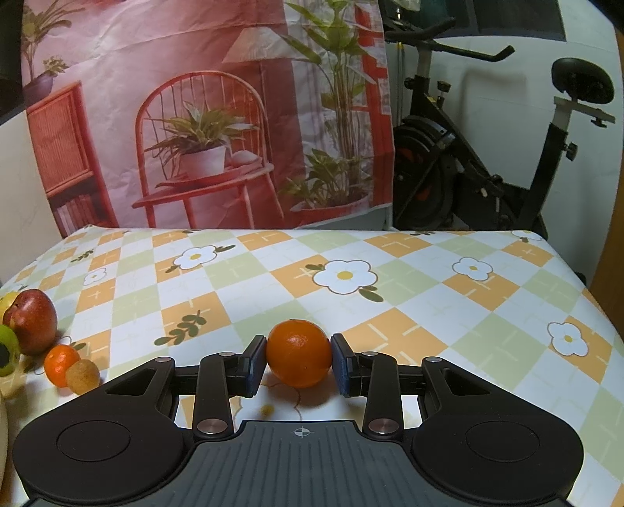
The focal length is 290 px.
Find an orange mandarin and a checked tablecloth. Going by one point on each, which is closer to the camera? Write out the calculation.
Orange mandarin: pixel (299, 353), depth ≈ 13.1 cm
Checked tablecloth: pixel (390, 296), depth ≈ 22.4 cm
Comparison: 13.1 < 22.4
Closer to the camera: orange mandarin
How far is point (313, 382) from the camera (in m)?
0.14
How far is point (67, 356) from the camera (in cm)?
16.8
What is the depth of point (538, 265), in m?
0.23
